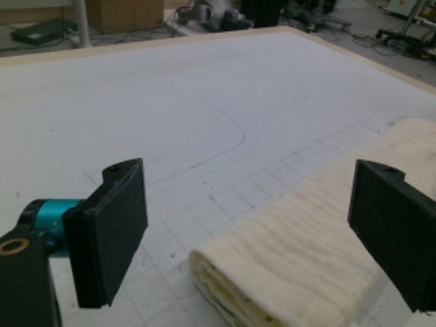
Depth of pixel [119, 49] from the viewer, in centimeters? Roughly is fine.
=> about 39 cm
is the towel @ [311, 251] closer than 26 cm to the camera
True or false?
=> true
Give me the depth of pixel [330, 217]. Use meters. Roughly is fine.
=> about 0.18 m
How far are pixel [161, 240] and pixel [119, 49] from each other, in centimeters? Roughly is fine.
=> about 31 cm
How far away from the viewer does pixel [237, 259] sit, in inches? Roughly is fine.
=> about 6 in
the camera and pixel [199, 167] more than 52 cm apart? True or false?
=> false
